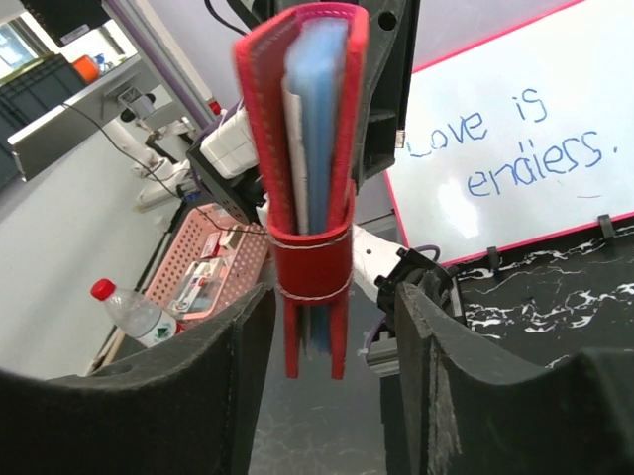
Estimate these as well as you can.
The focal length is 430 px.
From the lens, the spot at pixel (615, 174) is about 531 mm away.
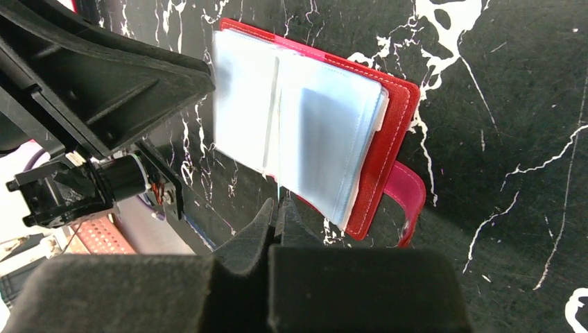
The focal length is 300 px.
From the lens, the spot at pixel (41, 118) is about 166 mm away.
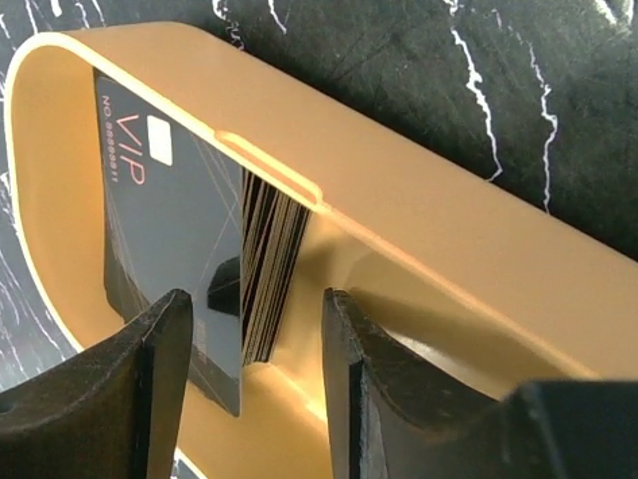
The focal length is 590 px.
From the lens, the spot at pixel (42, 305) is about 311 mm away.
